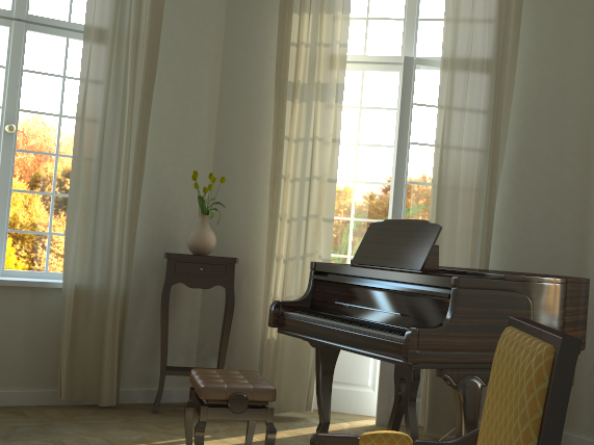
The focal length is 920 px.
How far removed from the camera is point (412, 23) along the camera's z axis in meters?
7.01

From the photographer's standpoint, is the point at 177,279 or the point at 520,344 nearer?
the point at 520,344

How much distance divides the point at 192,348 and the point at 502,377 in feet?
16.1

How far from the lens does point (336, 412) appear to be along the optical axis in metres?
7.06

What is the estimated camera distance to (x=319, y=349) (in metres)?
5.58

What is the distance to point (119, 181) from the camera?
6620mm

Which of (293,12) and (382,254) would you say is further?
(293,12)

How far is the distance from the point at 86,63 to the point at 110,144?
57 centimetres

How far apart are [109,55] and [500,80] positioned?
108 inches

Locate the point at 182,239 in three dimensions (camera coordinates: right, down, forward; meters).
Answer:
(-0.86, 0.13, 7.06)

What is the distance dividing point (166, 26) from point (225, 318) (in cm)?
222

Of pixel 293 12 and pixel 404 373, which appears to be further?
pixel 293 12

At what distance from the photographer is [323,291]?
18.0 feet

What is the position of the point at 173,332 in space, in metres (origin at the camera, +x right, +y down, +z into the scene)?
(-0.92, 0.82, 7.04)

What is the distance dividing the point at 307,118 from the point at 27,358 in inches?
101

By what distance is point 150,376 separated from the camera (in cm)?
697

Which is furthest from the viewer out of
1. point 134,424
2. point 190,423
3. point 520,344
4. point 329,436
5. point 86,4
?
point 86,4

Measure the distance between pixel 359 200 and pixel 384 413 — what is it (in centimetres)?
162

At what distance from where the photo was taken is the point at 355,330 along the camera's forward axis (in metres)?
4.74

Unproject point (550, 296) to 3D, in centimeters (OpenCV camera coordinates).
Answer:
(129, 38, 459)

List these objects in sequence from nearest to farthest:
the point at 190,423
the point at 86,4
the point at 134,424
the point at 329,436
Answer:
the point at 329,436 → the point at 190,423 → the point at 134,424 → the point at 86,4

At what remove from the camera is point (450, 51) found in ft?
21.0

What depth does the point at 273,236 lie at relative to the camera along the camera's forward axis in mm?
6849
